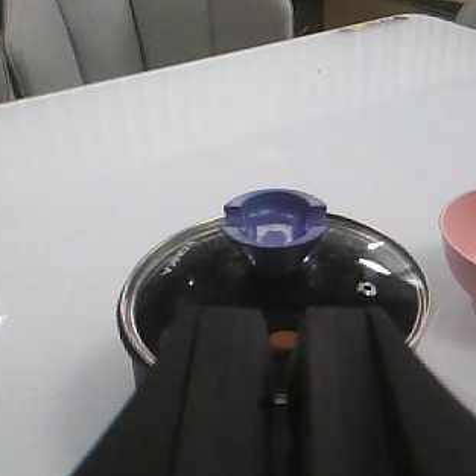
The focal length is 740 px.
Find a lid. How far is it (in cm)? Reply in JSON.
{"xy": [269, 256], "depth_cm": 37.8}
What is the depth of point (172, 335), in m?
0.10
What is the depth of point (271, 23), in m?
1.26
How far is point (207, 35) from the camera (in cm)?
128.8
